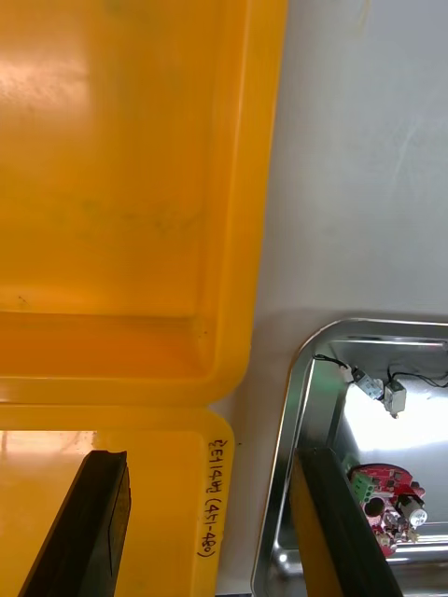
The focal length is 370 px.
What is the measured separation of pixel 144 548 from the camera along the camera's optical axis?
29.5cm

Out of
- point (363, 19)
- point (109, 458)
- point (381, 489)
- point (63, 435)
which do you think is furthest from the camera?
point (381, 489)

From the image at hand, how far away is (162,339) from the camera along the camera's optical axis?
0.215m

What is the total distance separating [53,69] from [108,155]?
0.049 metres

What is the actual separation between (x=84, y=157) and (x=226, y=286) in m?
0.112

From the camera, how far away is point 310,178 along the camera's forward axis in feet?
0.728

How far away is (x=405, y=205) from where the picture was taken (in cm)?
23.3

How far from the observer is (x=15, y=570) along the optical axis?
28.8 centimetres

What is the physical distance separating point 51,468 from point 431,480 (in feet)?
1.011

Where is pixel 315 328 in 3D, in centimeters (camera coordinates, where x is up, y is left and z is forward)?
(-2.7, -7.0, 25.4)

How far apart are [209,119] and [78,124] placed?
0.071m

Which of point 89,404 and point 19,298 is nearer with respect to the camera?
point 89,404

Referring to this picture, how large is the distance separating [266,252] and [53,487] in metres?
0.231

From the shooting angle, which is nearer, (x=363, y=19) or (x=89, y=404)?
(x=89, y=404)

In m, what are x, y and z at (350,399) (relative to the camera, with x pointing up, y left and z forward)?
(-0.082, -0.101, 0.273)

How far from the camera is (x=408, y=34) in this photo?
20.2cm

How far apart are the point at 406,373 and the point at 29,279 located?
0.268m

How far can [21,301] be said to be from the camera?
0.732ft

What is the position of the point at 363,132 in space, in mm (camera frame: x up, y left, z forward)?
(93, -88, 216)

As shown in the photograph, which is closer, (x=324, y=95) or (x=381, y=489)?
(x=324, y=95)

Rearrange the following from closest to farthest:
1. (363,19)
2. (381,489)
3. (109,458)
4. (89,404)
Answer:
(109,458)
(89,404)
(363,19)
(381,489)

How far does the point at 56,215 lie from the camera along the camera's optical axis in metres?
0.210

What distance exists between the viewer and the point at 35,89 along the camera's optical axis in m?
0.189
